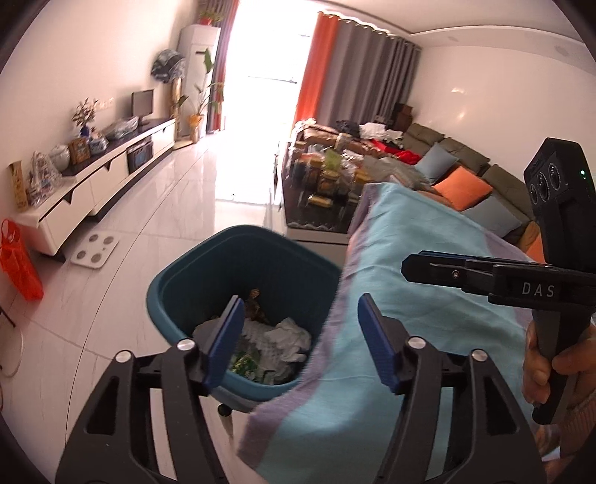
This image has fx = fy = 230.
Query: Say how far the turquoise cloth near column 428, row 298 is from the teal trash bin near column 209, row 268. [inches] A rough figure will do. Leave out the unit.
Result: 9
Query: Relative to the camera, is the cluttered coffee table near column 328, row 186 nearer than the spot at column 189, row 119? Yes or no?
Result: yes
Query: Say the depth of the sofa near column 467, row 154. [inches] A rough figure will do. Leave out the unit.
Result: 66
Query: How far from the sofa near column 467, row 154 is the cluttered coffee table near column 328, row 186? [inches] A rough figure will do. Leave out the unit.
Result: 69
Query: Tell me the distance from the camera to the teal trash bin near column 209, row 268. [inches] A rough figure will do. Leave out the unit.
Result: 10
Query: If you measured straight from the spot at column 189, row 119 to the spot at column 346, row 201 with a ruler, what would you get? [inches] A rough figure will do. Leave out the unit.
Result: 103
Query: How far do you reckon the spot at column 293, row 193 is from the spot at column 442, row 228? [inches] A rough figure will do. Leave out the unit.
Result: 31
